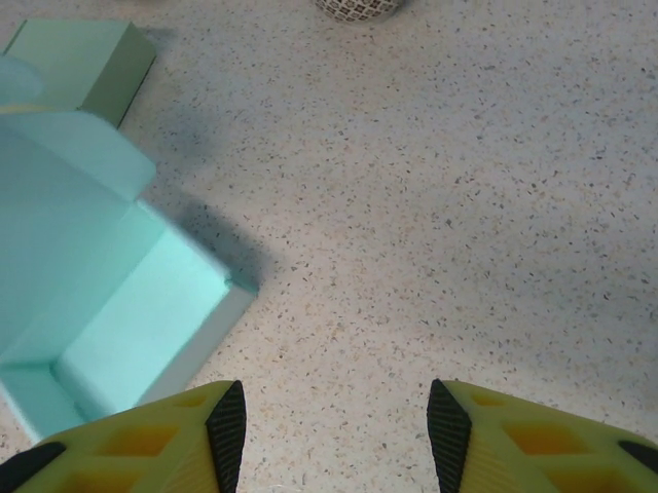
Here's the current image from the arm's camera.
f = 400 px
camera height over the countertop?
Approximately 25.6 cm

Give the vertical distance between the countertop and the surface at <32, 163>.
Approximately 12.0 cm

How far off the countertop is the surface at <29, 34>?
Approximately 4.1 cm

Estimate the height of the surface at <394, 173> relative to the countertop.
Approximately 0.0 cm

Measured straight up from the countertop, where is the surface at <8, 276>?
Approximately 8.4 cm

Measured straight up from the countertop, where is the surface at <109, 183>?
Approximately 7.4 cm

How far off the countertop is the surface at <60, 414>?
Approximately 2.4 cm

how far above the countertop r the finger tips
Approximately 16.0 cm

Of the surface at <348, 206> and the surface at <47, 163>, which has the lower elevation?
The surface at <348, 206>

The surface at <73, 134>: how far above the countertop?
Approximately 11.5 cm

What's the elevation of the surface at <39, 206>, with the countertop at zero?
Approximately 10.0 cm

